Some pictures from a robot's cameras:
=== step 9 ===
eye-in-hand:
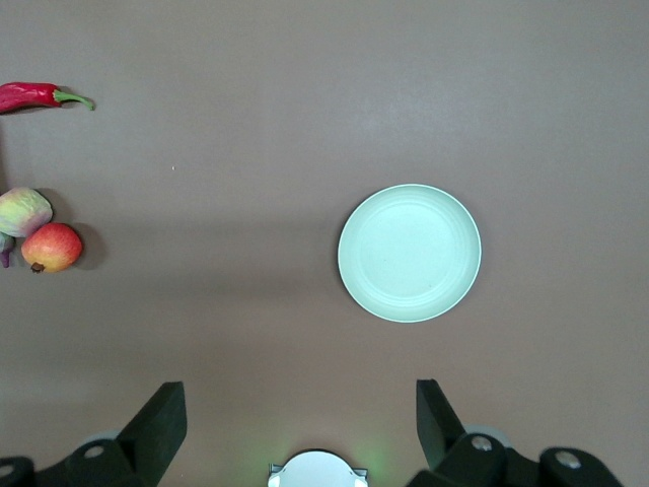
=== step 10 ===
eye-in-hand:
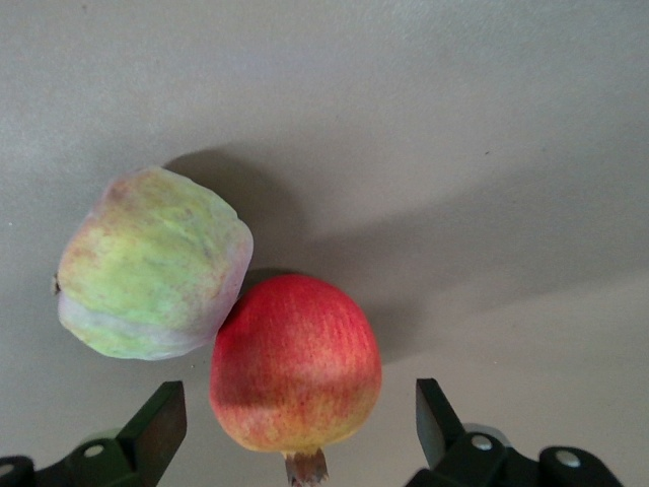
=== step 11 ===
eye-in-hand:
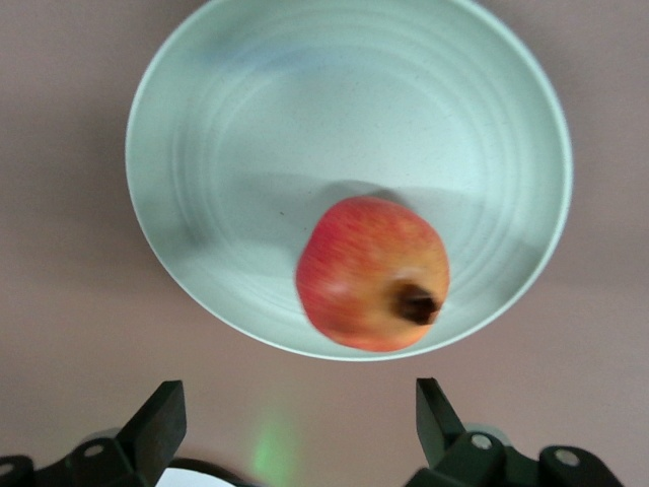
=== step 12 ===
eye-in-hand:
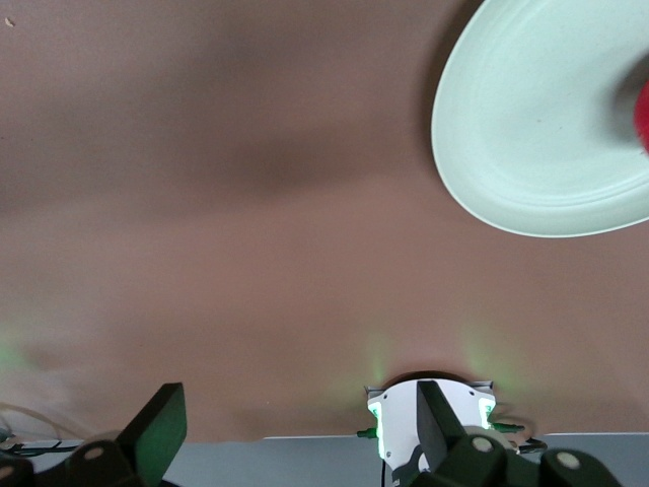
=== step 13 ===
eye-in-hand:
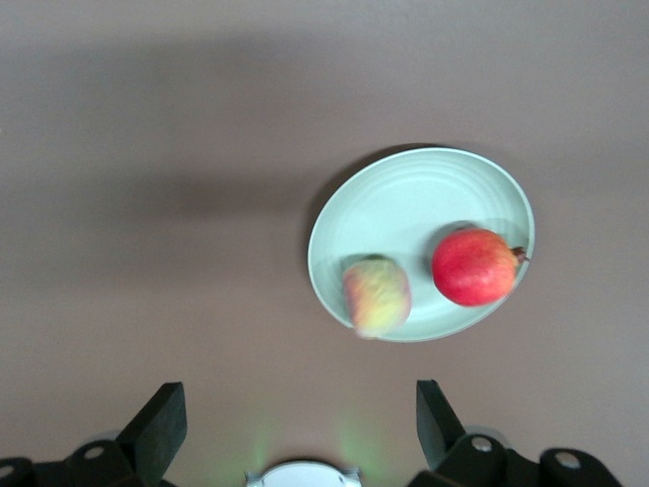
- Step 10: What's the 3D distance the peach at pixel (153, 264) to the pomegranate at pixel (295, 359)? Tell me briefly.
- About 2.4 inches.
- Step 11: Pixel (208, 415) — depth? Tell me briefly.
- I'd say 15.3 inches.
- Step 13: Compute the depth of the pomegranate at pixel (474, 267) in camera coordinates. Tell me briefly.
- Close to 13.5 inches.
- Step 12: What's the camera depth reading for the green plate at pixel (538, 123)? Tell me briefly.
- Around 10.9 inches.
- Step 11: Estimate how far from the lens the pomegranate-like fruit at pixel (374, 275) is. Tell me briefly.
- Estimated at 6.9 inches.
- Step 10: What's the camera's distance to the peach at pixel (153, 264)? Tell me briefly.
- The camera is 5.4 inches from the peach at pixel (153, 264).
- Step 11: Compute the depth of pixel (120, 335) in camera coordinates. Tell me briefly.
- Depth: 13.1 inches.
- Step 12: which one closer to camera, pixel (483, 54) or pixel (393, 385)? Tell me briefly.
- Pixel (483, 54) is closer.
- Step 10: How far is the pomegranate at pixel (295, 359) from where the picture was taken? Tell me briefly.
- It's about 5.9 inches away.
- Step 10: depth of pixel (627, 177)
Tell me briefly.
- Approximately 7.1 inches.
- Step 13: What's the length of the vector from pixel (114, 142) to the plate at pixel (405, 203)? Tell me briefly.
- Looks like 10.8 inches.
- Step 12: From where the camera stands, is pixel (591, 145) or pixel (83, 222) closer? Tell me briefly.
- Pixel (591, 145), by the look of it.
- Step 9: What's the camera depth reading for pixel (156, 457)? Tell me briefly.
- 4.9 inches, roughly.
